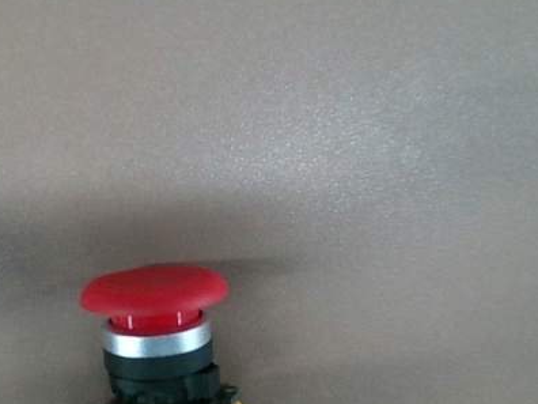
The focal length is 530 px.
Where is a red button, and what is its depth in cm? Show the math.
Location: (154, 299)
Edges: (80, 300), (222, 300)
Size in the image = 222 − 80 = 142 px
True size ≈ 4.0 cm
Depth = focal length × true size ÷ size in the image = 530 × 4.0 ÷ 142 = 14.9 cm
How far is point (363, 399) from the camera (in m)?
0.167
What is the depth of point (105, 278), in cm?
15.6
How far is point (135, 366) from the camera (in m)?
0.140
